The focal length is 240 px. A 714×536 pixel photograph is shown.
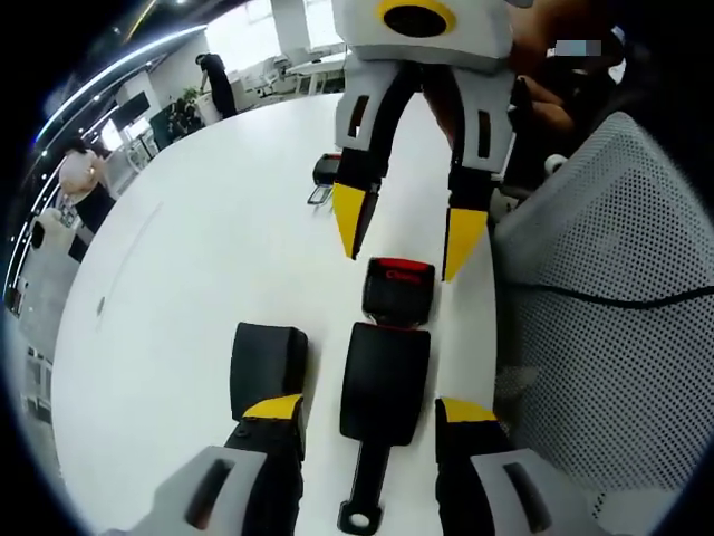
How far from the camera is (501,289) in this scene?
195mm

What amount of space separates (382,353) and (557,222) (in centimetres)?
16.9

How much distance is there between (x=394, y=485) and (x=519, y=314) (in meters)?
0.164

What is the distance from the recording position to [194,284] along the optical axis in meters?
0.205

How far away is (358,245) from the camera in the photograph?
5.99 inches

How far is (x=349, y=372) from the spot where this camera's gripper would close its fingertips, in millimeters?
24

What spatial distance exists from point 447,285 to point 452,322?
0.032 meters

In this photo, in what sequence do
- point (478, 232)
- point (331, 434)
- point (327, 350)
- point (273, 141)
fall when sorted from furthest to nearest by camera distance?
point (273, 141) > point (327, 350) > point (331, 434) > point (478, 232)

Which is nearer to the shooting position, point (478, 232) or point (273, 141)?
point (478, 232)

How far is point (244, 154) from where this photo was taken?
332 mm

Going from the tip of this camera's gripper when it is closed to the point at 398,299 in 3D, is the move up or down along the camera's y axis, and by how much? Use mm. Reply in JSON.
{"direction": "up", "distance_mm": 48}

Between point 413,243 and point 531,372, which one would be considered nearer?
point 531,372

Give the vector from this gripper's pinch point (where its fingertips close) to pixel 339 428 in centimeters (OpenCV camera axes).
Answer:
(-2.1, 3.0, 1.1)

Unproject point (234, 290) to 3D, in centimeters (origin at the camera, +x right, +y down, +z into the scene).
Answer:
(-12.4, 0.6, 19.7)

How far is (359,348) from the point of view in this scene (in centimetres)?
13.7

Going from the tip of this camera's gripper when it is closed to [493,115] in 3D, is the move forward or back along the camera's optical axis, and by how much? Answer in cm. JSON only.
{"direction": "back", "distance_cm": 3.0}

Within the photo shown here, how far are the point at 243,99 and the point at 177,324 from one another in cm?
386.3

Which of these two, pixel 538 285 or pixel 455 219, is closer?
pixel 455 219

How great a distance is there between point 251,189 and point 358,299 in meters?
0.222

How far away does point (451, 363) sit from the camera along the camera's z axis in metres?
0.156

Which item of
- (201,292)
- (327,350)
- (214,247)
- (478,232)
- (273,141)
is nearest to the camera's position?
(478,232)

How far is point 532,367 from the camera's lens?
14.0cm

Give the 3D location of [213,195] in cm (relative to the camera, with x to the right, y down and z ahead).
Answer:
(-22.8, -13.1, 27.9)

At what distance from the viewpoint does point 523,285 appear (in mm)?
170

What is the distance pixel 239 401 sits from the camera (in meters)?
0.126

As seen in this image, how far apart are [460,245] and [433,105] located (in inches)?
3.71

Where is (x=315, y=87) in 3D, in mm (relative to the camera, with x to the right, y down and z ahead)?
(-447, -1679, 1465)
